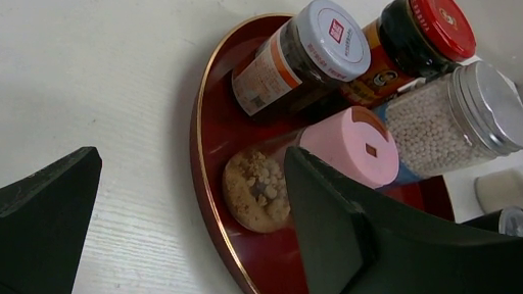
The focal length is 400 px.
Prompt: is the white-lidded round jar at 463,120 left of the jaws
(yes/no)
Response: No.

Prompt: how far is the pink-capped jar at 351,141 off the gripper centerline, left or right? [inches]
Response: Right by 3.3 inches.

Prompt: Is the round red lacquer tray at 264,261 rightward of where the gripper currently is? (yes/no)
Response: Yes.

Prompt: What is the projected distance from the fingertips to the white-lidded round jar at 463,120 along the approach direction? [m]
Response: 0.059 meters.

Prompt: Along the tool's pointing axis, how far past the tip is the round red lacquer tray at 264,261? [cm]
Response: 1.4 centimeters.

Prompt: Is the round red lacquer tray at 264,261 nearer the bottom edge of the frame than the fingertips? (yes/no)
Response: Yes.

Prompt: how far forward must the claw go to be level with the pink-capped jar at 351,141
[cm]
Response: 3.9 centimeters.

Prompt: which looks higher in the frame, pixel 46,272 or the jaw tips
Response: The jaw tips.

